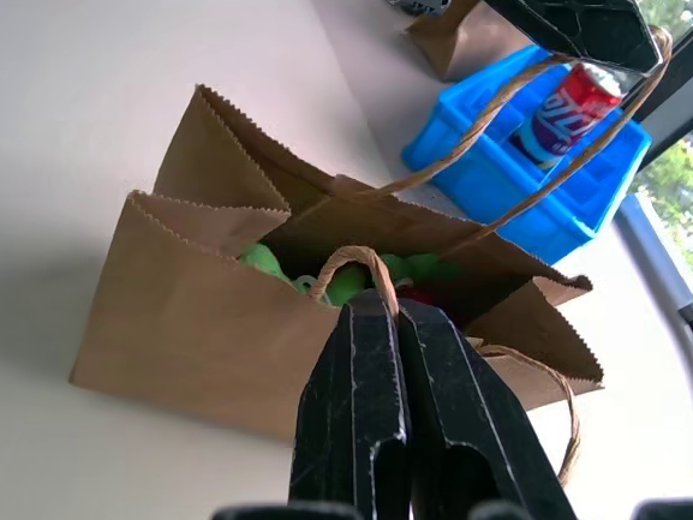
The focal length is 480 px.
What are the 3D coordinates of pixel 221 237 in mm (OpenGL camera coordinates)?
(-34, 6, -131)

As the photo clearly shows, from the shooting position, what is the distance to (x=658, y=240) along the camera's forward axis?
0.577 metres

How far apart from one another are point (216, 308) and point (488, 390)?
9.2cm

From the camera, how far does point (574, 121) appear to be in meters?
0.481

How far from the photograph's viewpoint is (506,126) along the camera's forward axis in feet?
1.758

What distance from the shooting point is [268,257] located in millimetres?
182

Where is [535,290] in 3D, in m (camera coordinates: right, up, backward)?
(0.082, -0.013, -0.204)

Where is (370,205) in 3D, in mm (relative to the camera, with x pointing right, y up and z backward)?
(11, 24, -214)

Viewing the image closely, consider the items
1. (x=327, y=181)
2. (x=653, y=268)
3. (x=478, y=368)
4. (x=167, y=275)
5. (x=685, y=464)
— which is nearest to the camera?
(x=478, y=368)

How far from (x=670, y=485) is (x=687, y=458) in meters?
0.041

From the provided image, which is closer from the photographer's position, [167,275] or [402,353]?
[402,353]

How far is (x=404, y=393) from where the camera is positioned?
0.207 feet

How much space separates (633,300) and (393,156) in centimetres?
29.0

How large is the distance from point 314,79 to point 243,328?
0.371 meters

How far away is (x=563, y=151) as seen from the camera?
515 mm

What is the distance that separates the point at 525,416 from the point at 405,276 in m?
0.167

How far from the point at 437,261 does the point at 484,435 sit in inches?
6.39

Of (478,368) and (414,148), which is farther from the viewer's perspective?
(414,148)

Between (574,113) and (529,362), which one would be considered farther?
(574,113)

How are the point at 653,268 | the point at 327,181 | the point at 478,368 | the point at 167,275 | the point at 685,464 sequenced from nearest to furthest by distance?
1. the point at 478,368
2. the point at 167,275
3. the point at 327,181
4. the point at 685,464
5. the point at 653,268

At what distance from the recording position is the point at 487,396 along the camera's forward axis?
0.207 feet

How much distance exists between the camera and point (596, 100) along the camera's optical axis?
0.460m

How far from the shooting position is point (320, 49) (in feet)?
1.625
